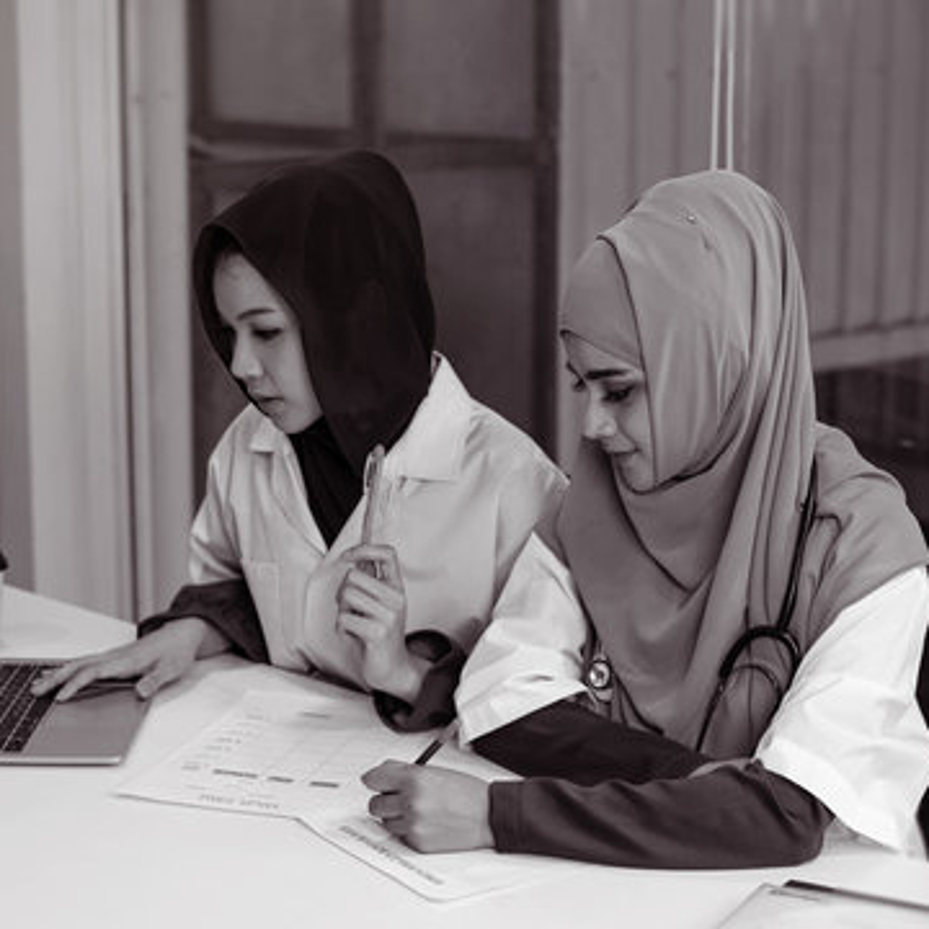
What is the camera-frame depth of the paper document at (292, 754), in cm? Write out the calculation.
Edge pixels: (118, 793), (428, 737)
True size parallel to the image plane: about 29.2 cm
Apparent size = sqrt((428 - 118)^2 + (793 - 737)^2) = 315 px
Focal length: about 1860 px
Distance from the camera = focal length * true size / apparent size = 1860 * 29.2 / 315 = 172.4 cm
